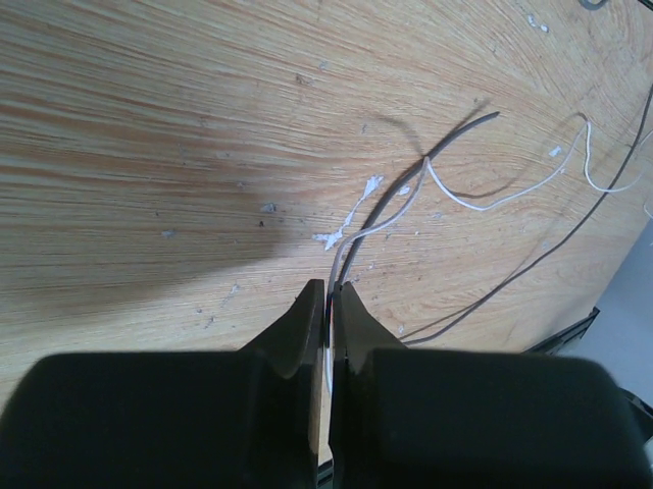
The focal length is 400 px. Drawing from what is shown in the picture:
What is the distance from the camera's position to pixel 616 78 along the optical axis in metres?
0.289

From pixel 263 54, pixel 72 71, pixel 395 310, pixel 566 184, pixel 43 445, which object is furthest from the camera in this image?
pixel 566 184

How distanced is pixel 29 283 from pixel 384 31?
5.31 inches

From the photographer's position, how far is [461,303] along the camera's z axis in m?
0.306

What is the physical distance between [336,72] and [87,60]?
74mm

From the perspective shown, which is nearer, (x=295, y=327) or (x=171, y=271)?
(x=295, y=327)

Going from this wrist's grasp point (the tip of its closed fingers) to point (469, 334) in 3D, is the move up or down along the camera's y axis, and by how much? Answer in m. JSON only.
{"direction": "down", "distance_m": 0.062}

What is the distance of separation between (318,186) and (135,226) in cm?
6.7

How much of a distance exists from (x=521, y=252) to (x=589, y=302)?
1.472 ft

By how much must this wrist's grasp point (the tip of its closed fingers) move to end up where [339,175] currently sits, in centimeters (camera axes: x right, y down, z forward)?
(1.1, -4.6, 0.9)

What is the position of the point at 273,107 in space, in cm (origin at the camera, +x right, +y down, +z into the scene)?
(-1.7, -4.4, 12.6)

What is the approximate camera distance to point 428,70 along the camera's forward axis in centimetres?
16.1

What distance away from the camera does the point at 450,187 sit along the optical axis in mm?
215

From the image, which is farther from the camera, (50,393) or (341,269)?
(341,269)

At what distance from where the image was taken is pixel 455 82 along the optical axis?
176mm

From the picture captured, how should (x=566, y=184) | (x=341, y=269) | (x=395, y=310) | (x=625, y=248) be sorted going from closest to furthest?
(x=341, y=269), (x=395, y=310), (x=566, y=184), (x=625, y=248)

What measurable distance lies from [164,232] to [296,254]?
5.6 centimetres

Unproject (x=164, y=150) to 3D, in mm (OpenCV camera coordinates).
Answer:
(-45, -27, 111)

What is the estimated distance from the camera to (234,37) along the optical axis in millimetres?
108

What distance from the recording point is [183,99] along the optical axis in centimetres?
10.8

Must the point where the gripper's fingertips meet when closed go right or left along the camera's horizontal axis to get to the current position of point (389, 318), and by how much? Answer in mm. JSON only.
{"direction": "right", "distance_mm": 44}

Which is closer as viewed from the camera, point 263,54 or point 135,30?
point 135,30

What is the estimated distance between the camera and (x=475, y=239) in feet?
0.879

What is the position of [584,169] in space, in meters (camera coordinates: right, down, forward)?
(0.219, -0.065, 0.338)

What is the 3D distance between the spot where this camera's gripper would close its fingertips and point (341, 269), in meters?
0.041

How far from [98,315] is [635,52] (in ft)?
1.225

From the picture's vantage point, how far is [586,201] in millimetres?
384
